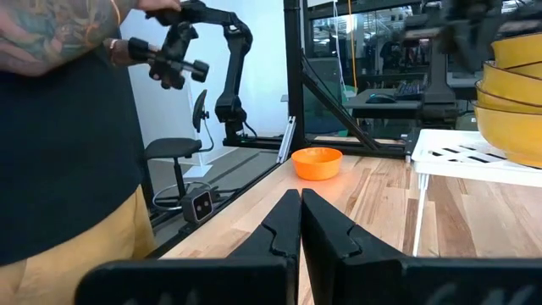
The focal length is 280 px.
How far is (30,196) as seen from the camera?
345mm

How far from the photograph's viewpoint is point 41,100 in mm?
346

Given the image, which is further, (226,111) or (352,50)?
(352,50)

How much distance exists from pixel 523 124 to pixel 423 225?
0.766 feet

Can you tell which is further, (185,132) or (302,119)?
(185,132)

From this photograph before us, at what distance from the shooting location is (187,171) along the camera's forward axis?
3.073 m

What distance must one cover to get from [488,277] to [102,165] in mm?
490

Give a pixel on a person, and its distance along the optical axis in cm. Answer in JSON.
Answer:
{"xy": [59, 127], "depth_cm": 36.4}

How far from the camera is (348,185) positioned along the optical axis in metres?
0.580

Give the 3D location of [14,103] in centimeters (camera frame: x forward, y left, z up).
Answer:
(32.5, 31.2, 5.9)

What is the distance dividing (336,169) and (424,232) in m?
0.248

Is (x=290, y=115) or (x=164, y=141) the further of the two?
(x=164, y=141)

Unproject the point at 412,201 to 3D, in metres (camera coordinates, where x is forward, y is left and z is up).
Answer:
(0.497, -0.247, -0.087)

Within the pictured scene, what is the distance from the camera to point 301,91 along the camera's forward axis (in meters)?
0.793

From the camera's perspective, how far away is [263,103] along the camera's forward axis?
325.5cm

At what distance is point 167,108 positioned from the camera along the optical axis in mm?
2732

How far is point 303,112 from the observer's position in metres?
0.820

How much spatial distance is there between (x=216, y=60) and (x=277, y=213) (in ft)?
9.917
